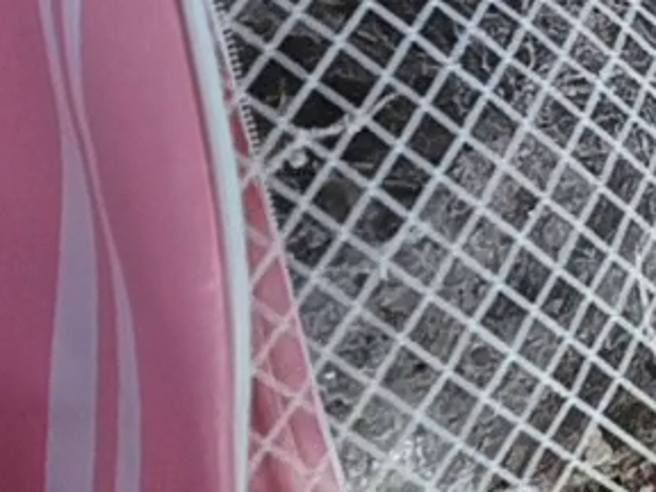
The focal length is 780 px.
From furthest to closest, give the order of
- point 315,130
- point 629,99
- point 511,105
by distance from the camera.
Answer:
1. point 629,99
2. point 511,105
3. point 315,130

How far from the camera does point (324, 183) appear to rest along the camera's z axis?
18.8 centimetres

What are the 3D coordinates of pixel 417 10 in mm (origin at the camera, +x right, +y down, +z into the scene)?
(25, -62, 201)

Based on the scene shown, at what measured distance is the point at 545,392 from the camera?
219 mm

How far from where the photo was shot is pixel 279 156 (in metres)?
0.183

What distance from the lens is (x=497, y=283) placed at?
211 millimetres

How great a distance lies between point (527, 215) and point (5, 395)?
5.80 inches

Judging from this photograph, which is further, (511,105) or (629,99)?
(629,99)

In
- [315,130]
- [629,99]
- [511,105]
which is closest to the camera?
[315,130]

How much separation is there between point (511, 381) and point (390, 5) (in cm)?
10.7

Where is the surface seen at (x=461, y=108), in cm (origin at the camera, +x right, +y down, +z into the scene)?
(3.6, -3.6, 20.6)

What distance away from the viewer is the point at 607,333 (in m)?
0.230

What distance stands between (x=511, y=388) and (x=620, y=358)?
45 mm

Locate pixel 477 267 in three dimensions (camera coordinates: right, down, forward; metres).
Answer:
(0.040, 0.006, 0.208)

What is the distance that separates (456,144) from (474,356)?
5.6cm

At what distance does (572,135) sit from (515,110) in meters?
0.023

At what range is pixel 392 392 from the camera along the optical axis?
196 mm

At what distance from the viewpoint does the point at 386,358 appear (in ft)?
0.640

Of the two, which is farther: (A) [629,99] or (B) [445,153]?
(A) [629,99]

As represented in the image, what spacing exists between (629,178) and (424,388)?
0.097 metres

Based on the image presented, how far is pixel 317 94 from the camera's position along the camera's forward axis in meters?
0.188

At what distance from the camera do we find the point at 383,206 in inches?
7.69

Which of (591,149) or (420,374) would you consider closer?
(420,374)
